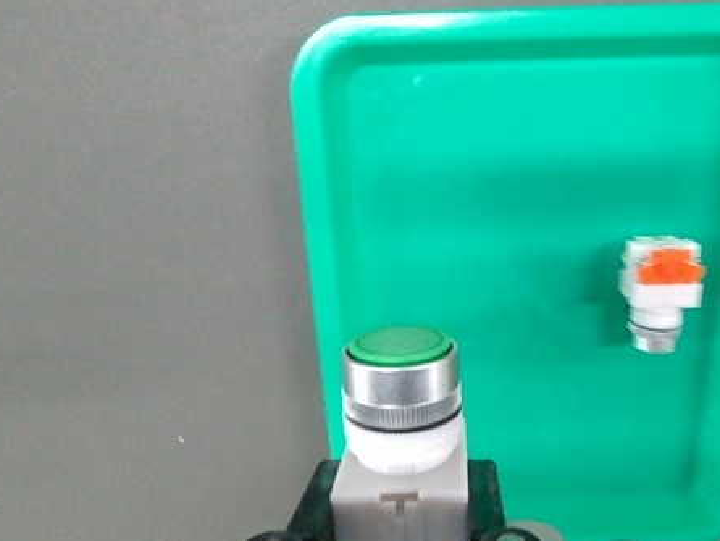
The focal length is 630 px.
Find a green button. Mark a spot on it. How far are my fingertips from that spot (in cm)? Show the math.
Where the fingertips would meet: at (407, 524), depth ≈ 16.4 cm
Green button: at (394, 346), depth ≈ 14.9 cm
Ahead = object depth − fingertip depth = 14.9 − 16.4 = -1.5 cm
Right of the fingertips ≈ -0.2 cm
Down from the fingertips ≈ -4.8 cm
Distance = √(ahead² + right² + down²) = √((-1.5)² + (-0.2)² + (-4.8)²) = 5.0 cm
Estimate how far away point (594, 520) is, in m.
0.417
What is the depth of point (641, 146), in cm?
34.4
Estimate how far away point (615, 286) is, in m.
0.373
